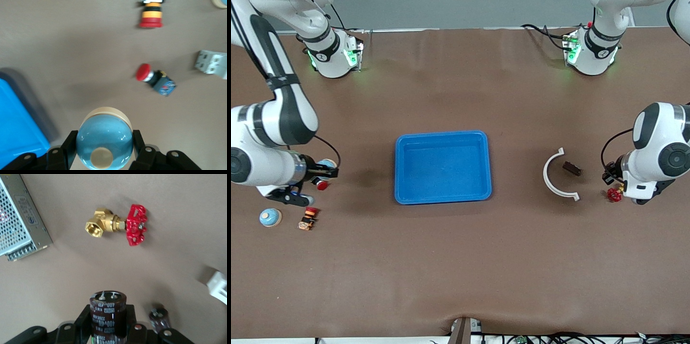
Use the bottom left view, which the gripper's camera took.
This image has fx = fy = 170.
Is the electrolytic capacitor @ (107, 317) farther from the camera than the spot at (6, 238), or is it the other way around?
It's the spot at (6, 238).
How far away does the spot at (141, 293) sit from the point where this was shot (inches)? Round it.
Around 10 in.
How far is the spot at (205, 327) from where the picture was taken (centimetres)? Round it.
Around 25 cm.
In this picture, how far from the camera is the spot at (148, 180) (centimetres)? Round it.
I'd say 21 cm.
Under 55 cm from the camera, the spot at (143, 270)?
Yes.
